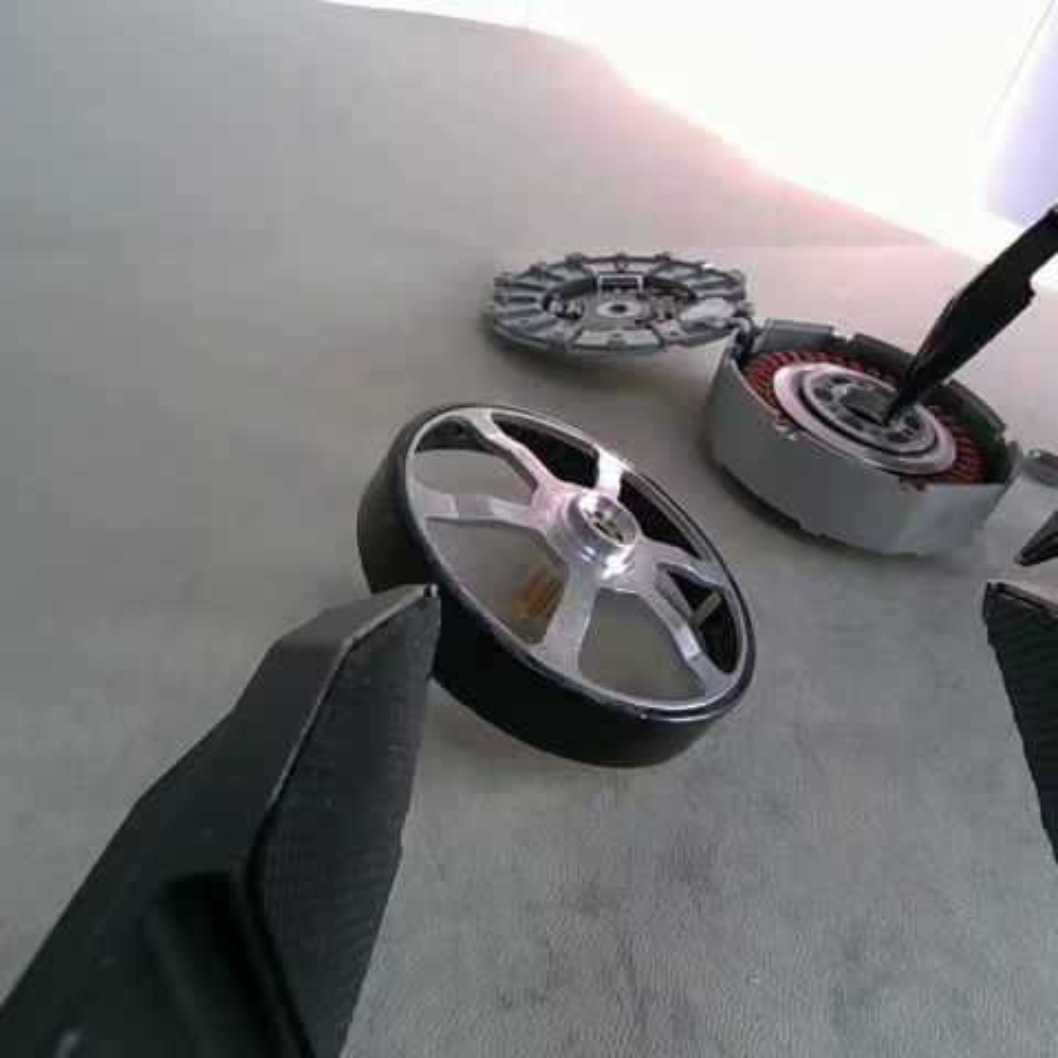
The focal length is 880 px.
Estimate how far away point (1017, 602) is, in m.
0.097
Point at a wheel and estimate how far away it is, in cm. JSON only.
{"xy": [536, 651], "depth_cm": 13.8}
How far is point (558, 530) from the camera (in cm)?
17.0
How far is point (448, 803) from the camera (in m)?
0.145
